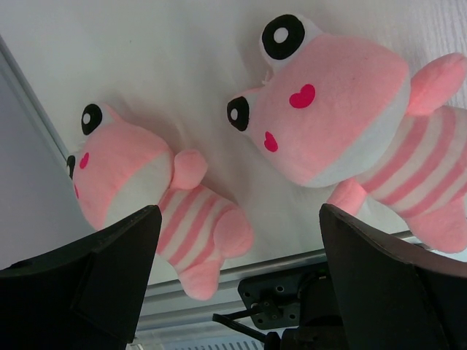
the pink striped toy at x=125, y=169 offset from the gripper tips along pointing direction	2.7in
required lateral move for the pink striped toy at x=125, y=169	left
